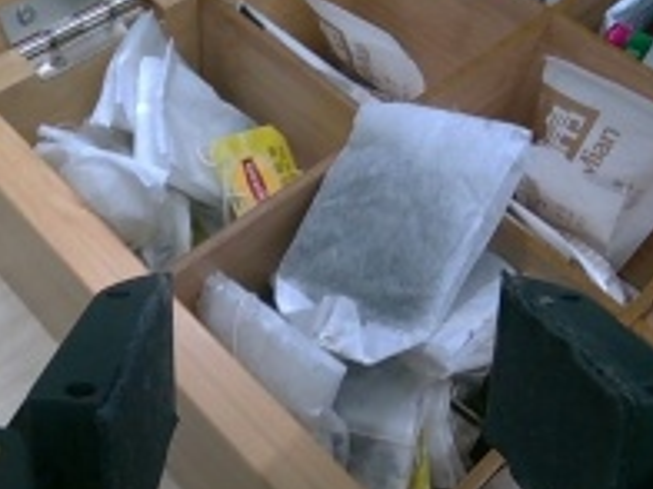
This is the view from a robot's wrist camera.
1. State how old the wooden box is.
Can't tell from the photo.
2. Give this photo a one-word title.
Teabags
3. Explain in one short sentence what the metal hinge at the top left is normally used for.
It joins a lid to a box so that the lid can swing open and shut.
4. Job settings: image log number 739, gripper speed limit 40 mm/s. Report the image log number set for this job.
Image log number 739
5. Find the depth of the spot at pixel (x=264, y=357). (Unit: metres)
0.143 m.
